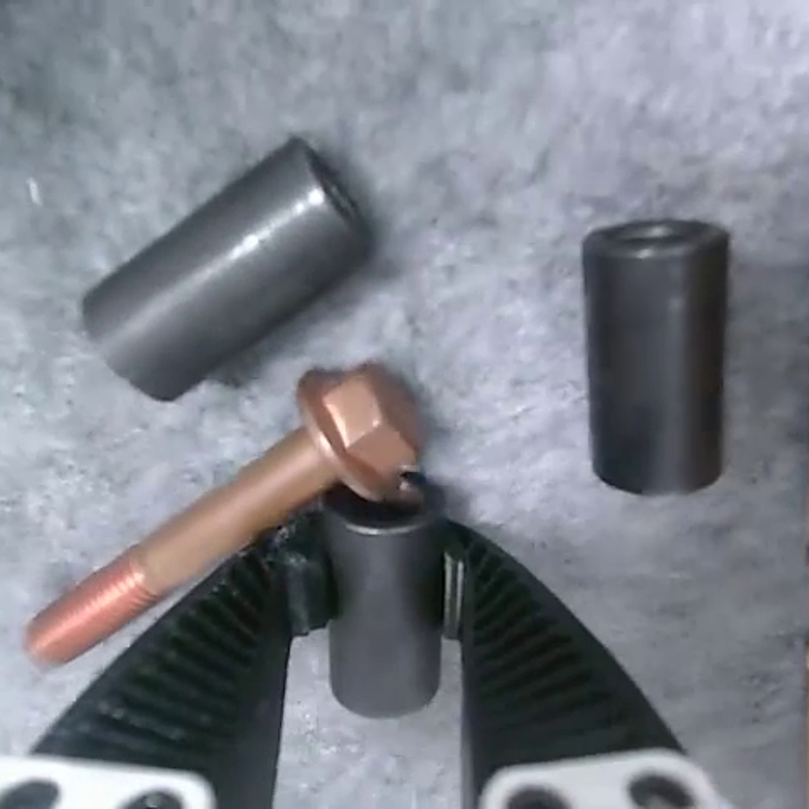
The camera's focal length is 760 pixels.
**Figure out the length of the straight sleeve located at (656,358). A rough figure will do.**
4 centimetres

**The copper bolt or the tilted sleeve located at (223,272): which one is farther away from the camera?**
the copper bolt

